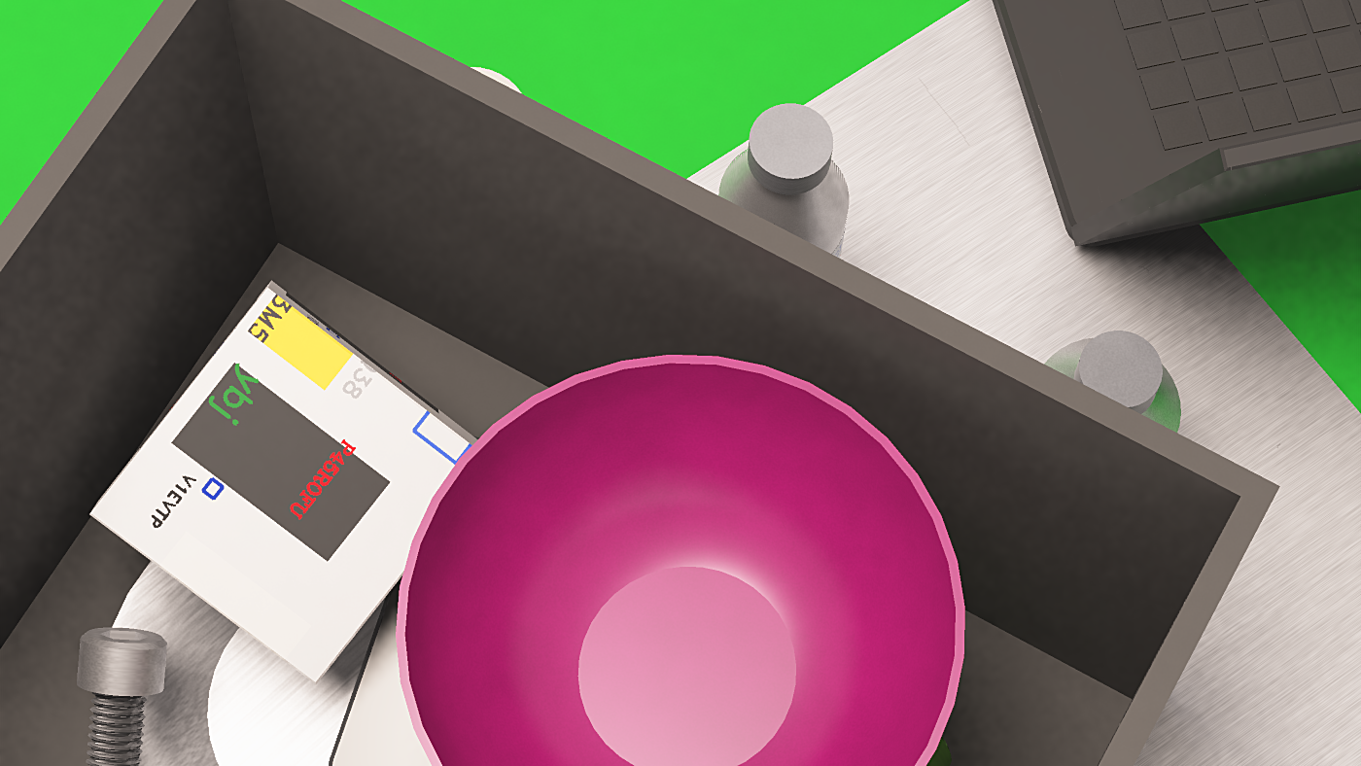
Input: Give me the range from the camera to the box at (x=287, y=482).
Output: It's 112.9 centimetres away.
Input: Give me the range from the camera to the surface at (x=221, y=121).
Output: It's 113.9 centimetres away.
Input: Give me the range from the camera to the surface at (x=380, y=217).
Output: It's 118.4 centimetres away.
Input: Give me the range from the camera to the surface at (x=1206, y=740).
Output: It's 119.9 centimetres away.
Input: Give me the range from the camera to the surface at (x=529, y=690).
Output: It's 106.9 centimetres away.
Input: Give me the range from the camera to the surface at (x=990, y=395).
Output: It's 103.5 centimetres away.
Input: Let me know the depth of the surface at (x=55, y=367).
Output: I'd say 110.7 centimetres.
